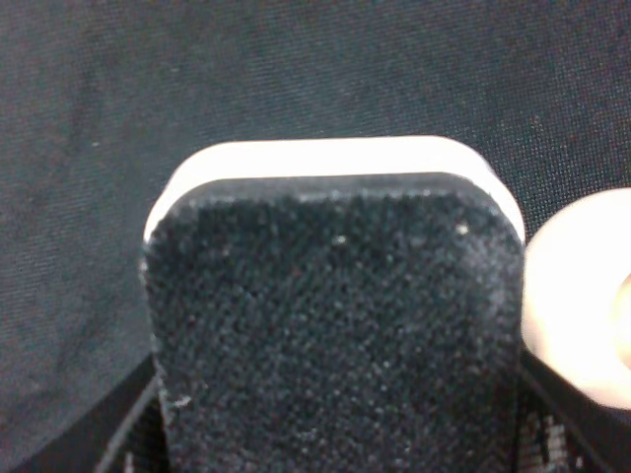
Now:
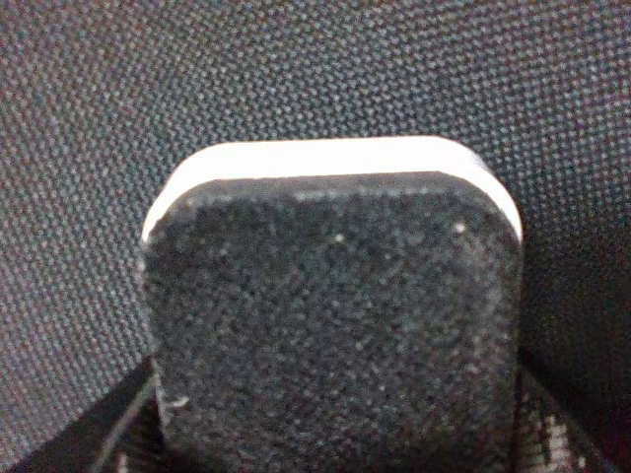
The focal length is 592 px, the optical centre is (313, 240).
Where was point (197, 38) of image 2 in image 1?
out of view
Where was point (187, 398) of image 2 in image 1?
moved
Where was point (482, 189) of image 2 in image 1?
moved
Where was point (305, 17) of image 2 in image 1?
out of view
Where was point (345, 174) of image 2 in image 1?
moved
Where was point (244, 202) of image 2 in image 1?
moved
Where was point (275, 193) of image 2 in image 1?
moved
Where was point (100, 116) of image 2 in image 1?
out of view
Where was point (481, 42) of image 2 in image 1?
out of view
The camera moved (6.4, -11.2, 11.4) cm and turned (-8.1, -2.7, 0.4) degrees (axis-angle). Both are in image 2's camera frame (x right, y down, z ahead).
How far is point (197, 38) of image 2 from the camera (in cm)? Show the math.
Match in image 1: out of view, so can't triangulate
Depth by eye ≈ 10.9 cm
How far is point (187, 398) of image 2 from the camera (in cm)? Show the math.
Match in image 1: it moved, so can't triangulate
Depth by eye ≈ 9.2 cm
